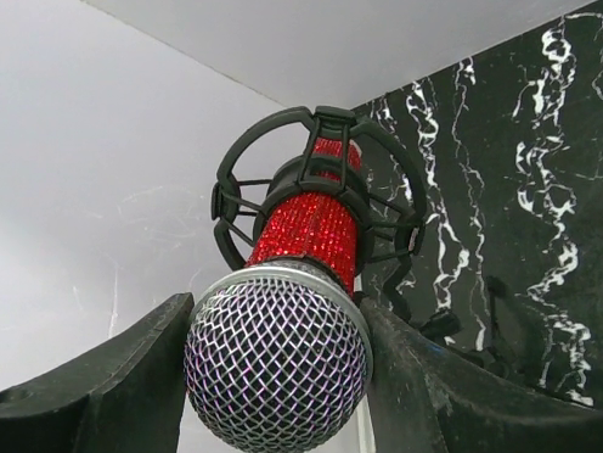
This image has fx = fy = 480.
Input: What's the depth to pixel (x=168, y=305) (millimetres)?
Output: approximately 130 mm
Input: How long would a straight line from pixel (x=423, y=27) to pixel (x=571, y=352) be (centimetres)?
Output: approximately 37.8 cm
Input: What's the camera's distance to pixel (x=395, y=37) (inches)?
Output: approximately 22.2 in
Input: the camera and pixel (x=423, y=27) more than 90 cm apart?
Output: nope
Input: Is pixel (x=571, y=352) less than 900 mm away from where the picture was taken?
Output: yep
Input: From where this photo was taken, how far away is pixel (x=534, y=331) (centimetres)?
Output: approximately 49.0 cm
